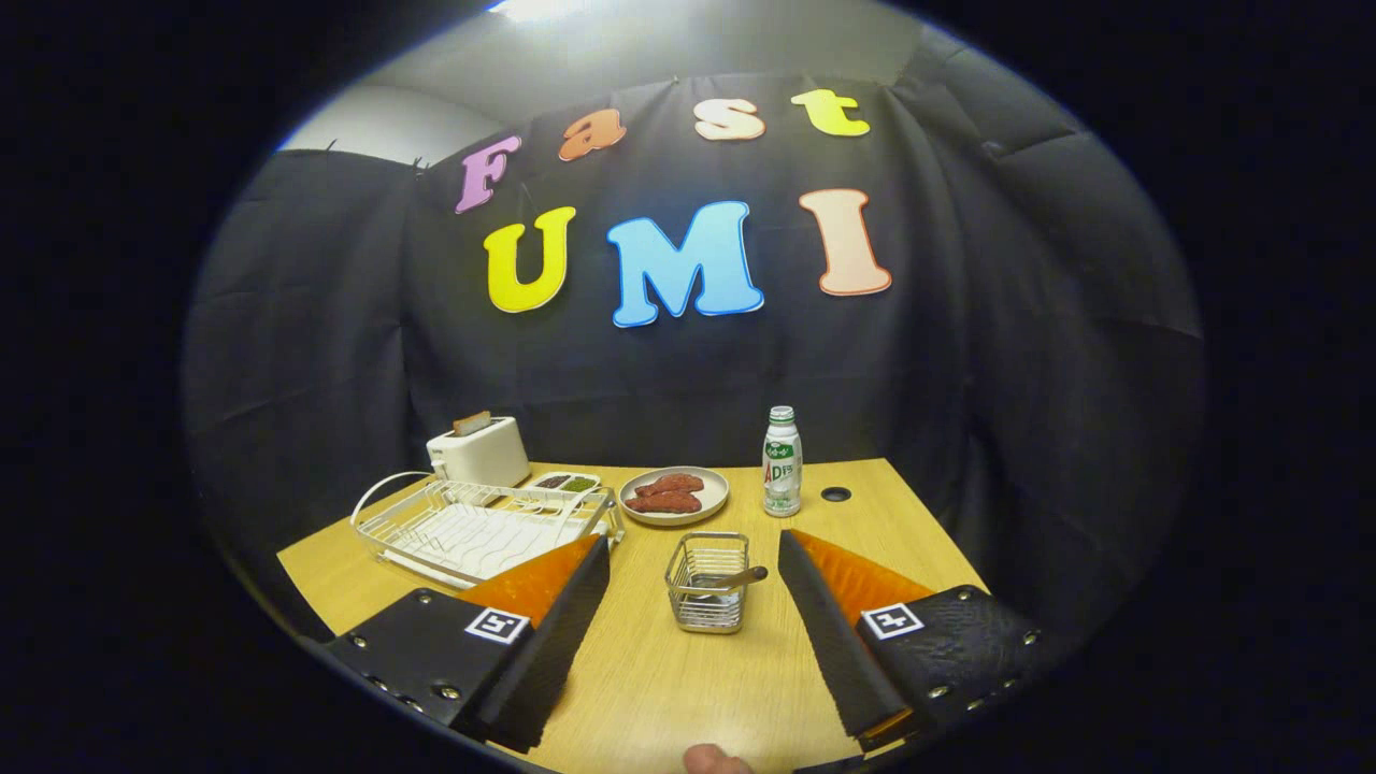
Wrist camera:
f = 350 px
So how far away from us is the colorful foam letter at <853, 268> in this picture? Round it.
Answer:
67 cm
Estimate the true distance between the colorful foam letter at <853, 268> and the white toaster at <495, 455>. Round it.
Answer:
91 cm
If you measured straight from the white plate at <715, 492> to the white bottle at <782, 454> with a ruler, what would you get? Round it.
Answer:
19 cm
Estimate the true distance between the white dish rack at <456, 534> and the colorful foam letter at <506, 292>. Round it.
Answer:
72 cm
